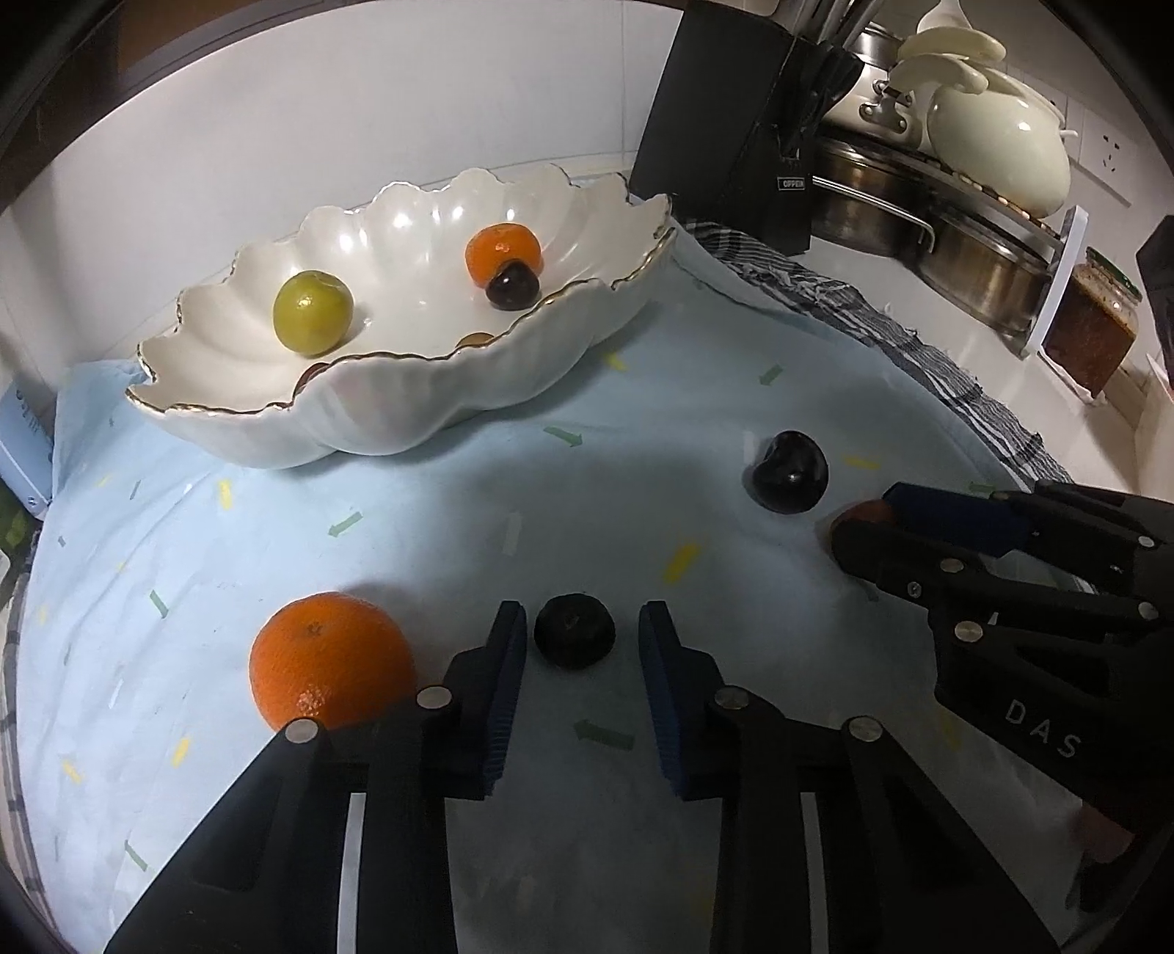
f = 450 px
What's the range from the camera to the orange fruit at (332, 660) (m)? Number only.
0.089

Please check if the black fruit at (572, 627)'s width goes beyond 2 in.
nope

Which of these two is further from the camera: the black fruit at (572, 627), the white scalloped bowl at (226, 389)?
white scalloped bowl

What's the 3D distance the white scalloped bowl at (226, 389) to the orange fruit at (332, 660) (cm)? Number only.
18.7

